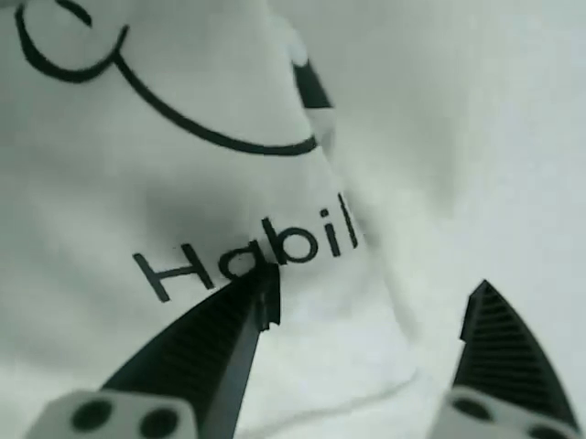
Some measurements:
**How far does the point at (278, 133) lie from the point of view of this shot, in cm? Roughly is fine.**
12cm

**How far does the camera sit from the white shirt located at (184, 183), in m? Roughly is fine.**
0.12m

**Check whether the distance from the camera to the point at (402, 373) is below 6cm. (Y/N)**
N

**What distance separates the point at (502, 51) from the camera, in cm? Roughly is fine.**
12cm

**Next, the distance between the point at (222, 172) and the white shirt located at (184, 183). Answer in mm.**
12mm

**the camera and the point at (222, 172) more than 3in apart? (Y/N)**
Y

